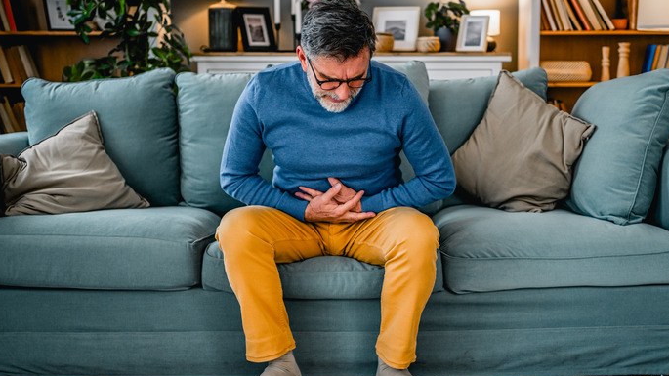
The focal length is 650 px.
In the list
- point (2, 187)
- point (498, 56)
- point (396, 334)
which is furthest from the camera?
point (498, 56)

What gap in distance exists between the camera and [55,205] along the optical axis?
6.52 ft

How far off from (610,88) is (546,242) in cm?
66

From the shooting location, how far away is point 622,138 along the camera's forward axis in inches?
75.0

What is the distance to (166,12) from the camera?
3784 mm

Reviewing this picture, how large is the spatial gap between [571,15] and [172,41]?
260 centimetres

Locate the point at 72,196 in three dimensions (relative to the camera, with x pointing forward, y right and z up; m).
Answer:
(2.02, -0.81, -0.03)

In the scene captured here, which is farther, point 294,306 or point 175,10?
point 175,10

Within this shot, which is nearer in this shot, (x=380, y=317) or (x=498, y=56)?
(x=380, y=317)

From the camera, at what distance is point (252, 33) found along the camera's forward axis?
4.40 metres

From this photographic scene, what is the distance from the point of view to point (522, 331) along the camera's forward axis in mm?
1739

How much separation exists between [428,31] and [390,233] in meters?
3.29

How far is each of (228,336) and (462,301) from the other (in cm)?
64

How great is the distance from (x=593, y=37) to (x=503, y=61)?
2.86 ft

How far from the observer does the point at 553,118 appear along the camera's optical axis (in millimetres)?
2107

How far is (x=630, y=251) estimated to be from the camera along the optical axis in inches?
67.2

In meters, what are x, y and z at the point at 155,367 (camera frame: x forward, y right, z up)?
(1.77, -0.49, -0.49)

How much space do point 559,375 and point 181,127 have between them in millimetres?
1438

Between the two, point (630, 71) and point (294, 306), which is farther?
point (630, 71)

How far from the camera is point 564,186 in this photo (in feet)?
6.72

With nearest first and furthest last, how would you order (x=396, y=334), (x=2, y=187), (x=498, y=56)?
(x=396, y=334) → (x=2, y=187) → (x=498, y=56)

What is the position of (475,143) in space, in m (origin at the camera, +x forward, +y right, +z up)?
(2.18, 0.47, 0.15)

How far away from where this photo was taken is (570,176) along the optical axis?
2.06 meters
